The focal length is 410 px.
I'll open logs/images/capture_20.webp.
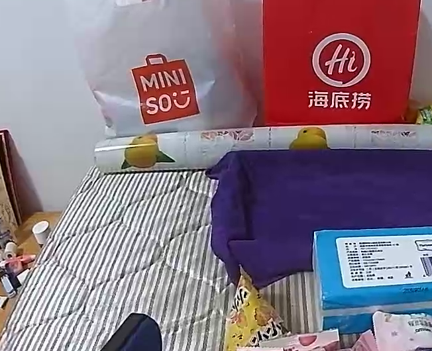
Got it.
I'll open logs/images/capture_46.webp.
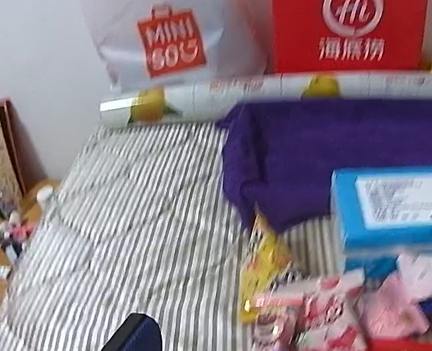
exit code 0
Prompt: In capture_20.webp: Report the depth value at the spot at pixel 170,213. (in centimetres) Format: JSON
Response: {"estimate_cm": 54}

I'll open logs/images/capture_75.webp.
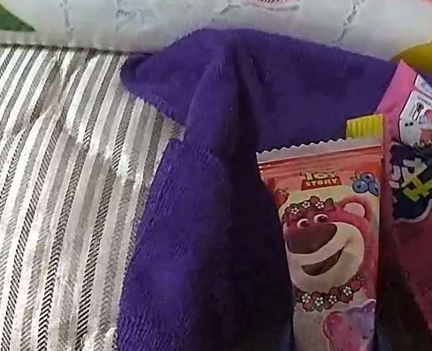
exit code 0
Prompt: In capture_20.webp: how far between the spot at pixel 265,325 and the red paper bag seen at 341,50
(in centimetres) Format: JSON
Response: {"estimate_cm": 40}

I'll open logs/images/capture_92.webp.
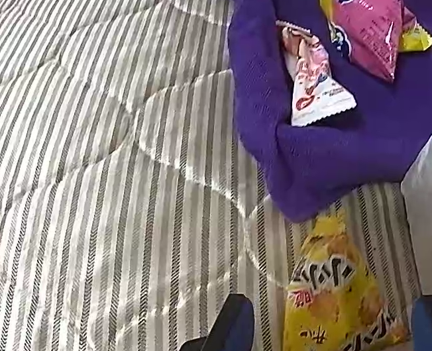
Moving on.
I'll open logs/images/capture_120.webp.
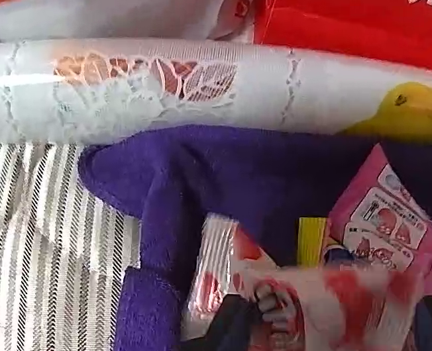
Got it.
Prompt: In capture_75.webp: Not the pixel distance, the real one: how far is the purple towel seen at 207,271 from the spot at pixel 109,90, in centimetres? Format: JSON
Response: {"estimate_cm": 11}

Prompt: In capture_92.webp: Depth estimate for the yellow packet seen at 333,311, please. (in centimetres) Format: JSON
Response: {"estimate_cm": 16}

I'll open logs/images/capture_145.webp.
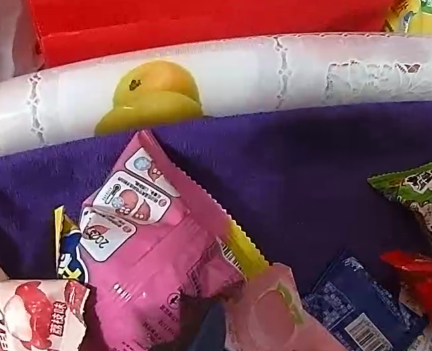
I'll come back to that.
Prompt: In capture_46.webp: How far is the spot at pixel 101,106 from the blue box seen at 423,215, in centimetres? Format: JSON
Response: {"estimate_cm": 47}

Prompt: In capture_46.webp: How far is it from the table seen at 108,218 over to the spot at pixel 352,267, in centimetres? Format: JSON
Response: {"estimate_cm": 28}

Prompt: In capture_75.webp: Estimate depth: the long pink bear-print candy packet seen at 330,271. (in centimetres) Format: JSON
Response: {"estimate_cm": 10}

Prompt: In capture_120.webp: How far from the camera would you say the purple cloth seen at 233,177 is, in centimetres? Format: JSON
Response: {"estimate_cm": 18}

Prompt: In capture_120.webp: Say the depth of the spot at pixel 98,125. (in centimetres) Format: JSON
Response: {"estimate_cm": 17}

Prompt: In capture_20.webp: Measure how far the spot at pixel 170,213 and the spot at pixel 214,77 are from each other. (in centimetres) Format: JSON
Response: {"estimate_cm": 20}

